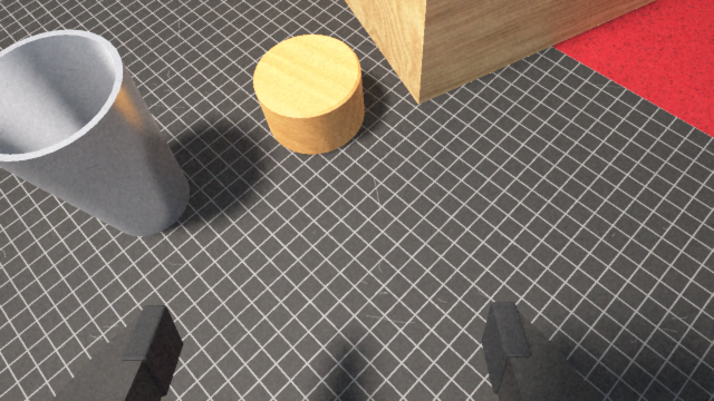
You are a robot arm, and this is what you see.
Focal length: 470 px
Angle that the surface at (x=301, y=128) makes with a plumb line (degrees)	0
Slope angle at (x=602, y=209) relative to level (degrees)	0
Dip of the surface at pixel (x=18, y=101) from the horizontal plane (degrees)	84
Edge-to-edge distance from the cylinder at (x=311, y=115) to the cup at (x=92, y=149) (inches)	2.1
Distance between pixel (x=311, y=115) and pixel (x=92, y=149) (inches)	4.1
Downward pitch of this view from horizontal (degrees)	62
